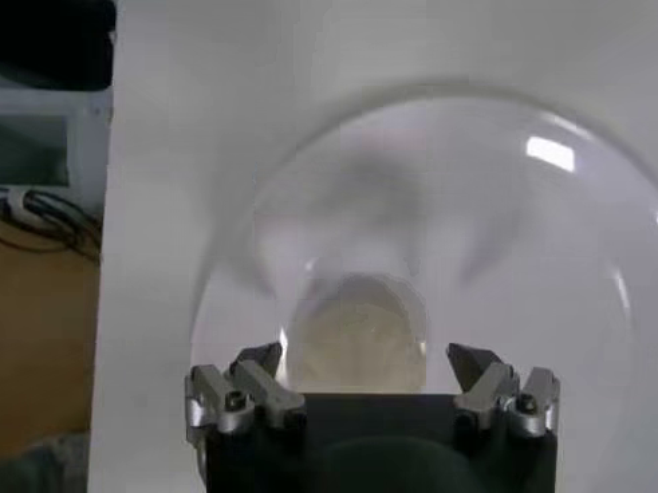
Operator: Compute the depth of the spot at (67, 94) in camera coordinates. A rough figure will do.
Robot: 31 in
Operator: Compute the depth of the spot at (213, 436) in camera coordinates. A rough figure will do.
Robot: 6 in
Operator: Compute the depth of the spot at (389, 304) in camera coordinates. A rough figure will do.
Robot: 11 in
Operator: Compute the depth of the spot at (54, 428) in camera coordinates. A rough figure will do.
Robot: 42 in
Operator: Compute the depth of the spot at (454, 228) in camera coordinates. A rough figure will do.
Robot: 11 in
